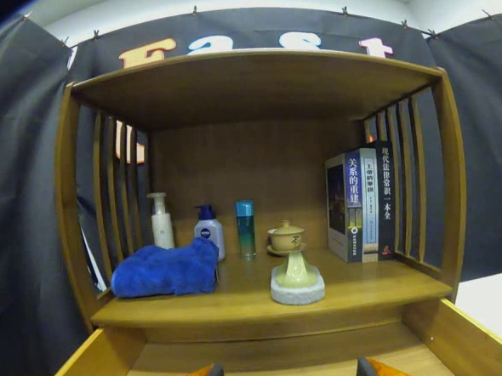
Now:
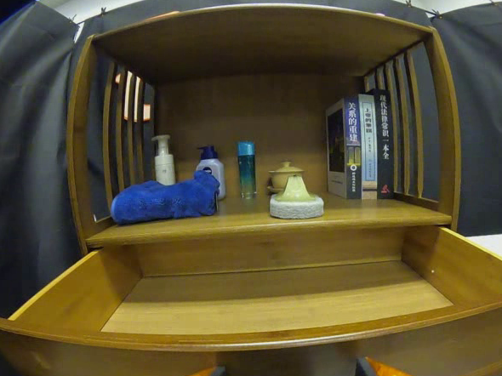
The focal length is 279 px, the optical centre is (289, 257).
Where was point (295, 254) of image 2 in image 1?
[297, 323]
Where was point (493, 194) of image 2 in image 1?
[494, 227]
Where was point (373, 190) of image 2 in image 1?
[374, 252]
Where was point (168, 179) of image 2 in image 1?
[167, 241]
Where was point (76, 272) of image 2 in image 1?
[84, 355]
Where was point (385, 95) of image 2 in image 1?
[387, 147]
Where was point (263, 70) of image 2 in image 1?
[259, 117]
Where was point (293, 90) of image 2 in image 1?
[292, 139]
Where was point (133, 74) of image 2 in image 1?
[123, 123]
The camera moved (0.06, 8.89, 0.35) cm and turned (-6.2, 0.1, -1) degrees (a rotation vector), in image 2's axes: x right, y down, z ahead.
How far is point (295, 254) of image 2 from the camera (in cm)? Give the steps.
Same point in image 1: (297, 323)
Lens distortion: too large to triangulate
Depth ≈ 49.3 cm
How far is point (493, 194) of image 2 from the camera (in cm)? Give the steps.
Same point in image 1: (494, 227)
Lens distortion: too large to triangulate
Depth ≈ 103.7 cm
